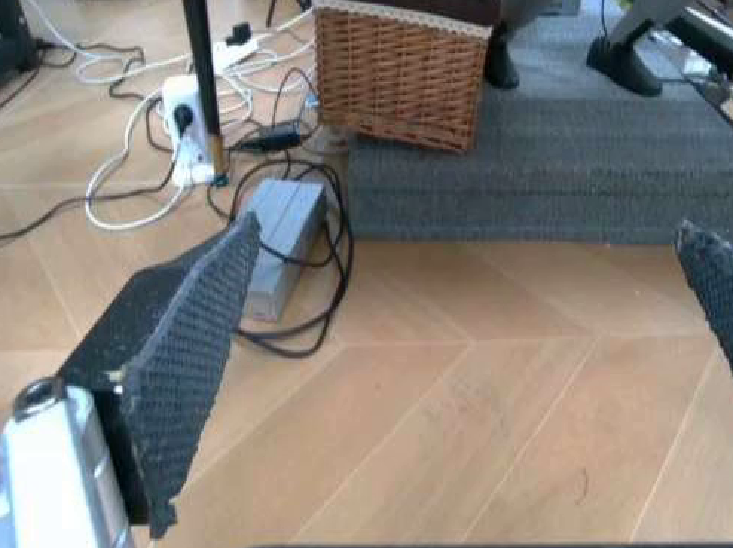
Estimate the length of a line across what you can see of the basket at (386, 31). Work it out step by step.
Actual size ≈ 29.0 cm
Endpoints: (316, 21), (486, 47)
Size in pixels = sqrt((486 - 316)^2 + (47 - 21)^2) = 172 px
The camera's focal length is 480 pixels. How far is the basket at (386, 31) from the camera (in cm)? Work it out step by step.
Depth = focal length * actual size / size in pixels = 480 * 29.0 / 172 = 80.9 cm
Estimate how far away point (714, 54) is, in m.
1.217
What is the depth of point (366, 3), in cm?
78.6
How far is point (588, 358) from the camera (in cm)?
72.2
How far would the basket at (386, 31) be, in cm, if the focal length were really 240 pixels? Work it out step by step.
Depth = focal length * actual size / size in pixels = 240 * 29.0 / 172 = 40.5 cm
